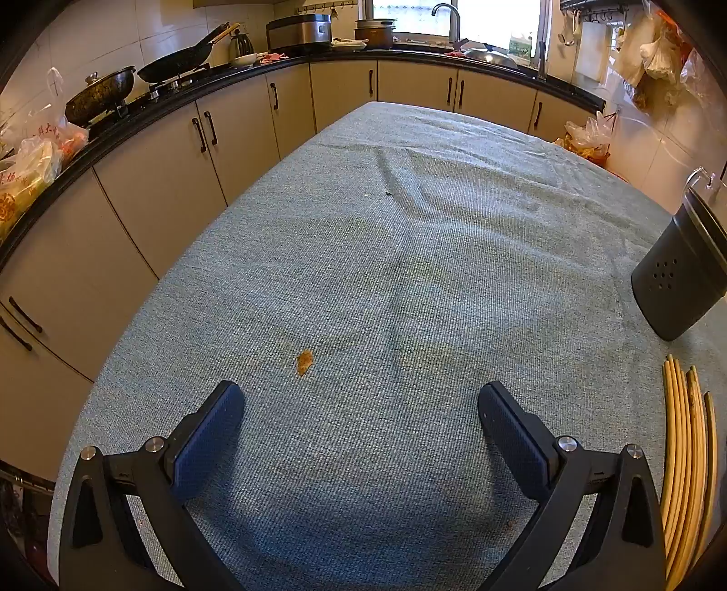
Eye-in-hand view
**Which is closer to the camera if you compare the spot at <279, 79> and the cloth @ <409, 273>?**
The cloth @ <409, 273> sits closer.

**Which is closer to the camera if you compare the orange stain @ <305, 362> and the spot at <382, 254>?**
The orange stain @ <305, 362> sits closer.

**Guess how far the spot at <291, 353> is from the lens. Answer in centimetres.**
Estimated at 11.5 cm.

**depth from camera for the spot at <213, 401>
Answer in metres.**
About 0.086 m from the camera.

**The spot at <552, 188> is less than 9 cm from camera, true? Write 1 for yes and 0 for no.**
0

